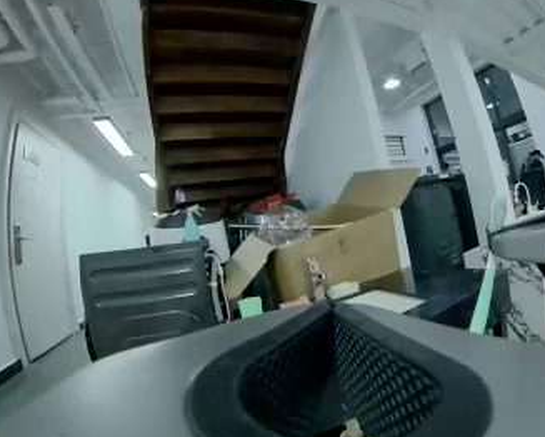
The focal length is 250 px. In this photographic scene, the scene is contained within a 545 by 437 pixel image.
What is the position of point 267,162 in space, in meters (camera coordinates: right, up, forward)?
(-0.064, 0.603, 2.711)

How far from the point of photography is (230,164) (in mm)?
2610

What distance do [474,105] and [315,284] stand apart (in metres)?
1.698

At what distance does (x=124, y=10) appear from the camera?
4.082 feet

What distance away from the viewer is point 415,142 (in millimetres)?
5579

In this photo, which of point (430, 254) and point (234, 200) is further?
point (234, 200)

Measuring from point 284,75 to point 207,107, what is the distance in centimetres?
70.0

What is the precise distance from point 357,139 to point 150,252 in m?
1.291

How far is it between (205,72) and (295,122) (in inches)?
41.14

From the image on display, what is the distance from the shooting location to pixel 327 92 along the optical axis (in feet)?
5.745

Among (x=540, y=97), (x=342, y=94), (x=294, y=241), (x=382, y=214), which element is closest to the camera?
(x=382, y=214)

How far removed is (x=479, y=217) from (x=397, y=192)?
3.325ft

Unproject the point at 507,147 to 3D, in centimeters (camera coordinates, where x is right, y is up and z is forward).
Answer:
(548.4, 156.6, 416.0)

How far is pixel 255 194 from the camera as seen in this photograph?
283.1 centimetres

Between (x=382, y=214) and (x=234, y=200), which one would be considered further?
(x=234, y=200)

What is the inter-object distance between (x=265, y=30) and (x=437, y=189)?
1.753m

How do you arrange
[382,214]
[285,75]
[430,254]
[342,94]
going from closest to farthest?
[382,214]
[430,254]
[342,94]
[285,75]

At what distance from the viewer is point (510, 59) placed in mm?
1804

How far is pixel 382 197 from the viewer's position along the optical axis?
114.9 centimetres

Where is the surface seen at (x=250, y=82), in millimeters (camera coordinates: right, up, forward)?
(-210, 1084, 1878)

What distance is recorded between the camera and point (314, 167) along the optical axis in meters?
2.197

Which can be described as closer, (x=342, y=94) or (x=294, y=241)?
(x=294, y=241)

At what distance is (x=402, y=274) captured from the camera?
979 mm
